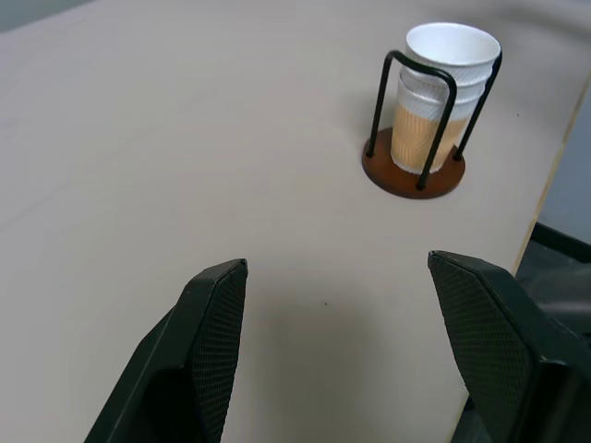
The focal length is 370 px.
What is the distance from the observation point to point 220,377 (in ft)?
0.246

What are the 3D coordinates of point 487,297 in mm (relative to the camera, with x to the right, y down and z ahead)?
(38, 15, 72)

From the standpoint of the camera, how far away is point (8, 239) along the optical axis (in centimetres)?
30.6

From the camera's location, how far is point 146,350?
65 millimetres

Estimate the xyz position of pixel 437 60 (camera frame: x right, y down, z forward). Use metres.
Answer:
(0.097, -0.111, 0.247)

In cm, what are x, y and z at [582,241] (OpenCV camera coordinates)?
(79.4, 5.1, 99.5)

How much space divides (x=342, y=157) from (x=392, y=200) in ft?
0.229

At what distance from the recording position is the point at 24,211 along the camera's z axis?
0.325 metres

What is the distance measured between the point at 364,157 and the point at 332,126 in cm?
6.1

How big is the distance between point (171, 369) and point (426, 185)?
0.999ft

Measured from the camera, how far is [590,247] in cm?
99.1

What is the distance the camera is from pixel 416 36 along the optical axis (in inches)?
10.75

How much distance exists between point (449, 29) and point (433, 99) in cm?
6.2

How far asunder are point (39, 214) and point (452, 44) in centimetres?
37.7

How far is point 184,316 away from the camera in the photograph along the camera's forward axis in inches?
2.77

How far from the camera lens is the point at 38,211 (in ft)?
1.065

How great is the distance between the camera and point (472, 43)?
10.66 inches

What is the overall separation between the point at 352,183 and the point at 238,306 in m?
0.265
